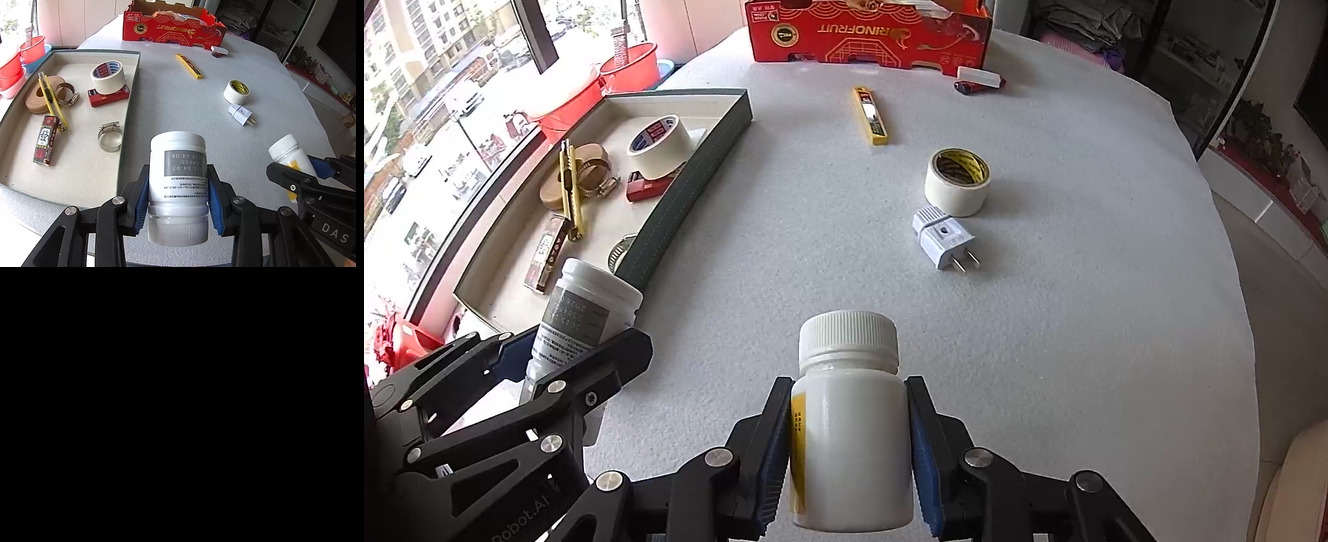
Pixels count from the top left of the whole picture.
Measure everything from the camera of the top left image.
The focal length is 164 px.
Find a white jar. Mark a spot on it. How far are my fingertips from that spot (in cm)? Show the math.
Where the fingertips would meet: pixel (177, 170), depth ~ 13.1 cm
White jar: pixel (177, 181), depth ~ 8.8 cm
Forward = object depth - fingertip depth = 8.8 - 13.1 = -4.3 cm
Right of the fingertips ~ 0.0 cm
Down from the fingertips ~ -0.5 cm
Straight-line distance = sqrt(forward**2 + right**2 + down**2) = sqrt((-4.3)**2 + 0.0**2 + (-0.5)**2) = 4.3 cm
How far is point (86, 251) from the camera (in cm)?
5.5
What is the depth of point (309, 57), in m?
1.400
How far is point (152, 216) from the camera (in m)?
0.084
